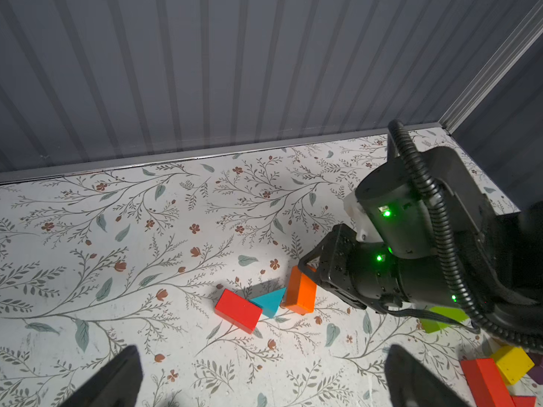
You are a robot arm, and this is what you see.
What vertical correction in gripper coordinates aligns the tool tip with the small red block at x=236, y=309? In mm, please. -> 165 millimeters down
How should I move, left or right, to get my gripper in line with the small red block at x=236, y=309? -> left
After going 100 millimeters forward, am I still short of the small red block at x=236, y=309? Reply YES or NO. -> YES
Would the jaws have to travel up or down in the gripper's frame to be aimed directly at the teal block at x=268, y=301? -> down
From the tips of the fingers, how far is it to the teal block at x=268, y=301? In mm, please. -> 252 millimeters
